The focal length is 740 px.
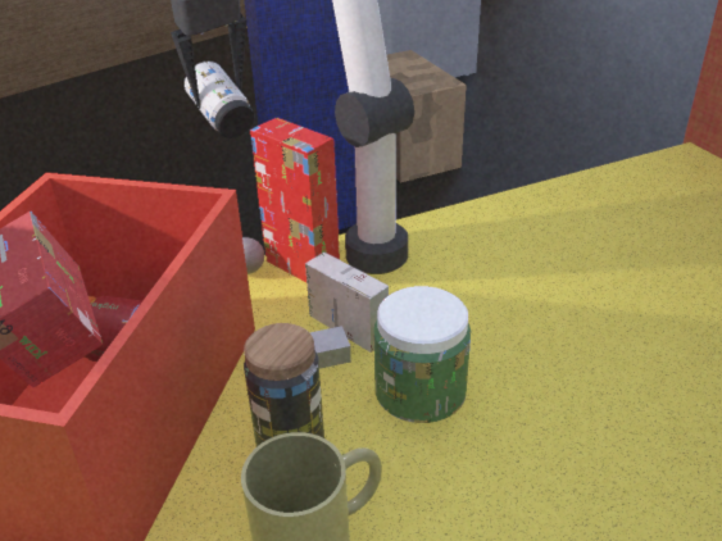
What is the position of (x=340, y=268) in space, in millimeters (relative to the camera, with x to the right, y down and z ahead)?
(-21, -2, 755)

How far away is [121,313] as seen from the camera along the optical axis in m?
0.708

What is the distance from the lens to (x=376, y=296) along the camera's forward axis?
721 mm

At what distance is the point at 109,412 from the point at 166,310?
0.097 m

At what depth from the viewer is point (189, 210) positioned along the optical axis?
70.6 centimetres

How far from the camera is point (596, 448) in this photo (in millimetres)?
648

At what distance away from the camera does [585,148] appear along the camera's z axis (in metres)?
2.567

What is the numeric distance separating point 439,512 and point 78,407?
29.5 cm

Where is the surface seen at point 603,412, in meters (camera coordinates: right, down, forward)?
(0.222, 0.130, 0.682)

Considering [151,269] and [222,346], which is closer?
[222,346]

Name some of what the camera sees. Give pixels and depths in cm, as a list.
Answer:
- box [30,300]: 54.0 cm
- block [331,346]: 73.2 cm
- mug [302,486]: 57.7 cm
- jar [222,101]: 101.6 cm

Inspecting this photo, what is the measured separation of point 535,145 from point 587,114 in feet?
1.131

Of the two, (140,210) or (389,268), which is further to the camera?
(389,268)

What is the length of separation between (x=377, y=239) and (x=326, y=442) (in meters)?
0.356

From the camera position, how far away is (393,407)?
0.670 metres

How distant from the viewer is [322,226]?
31.84 inches

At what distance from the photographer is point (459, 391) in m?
0.667
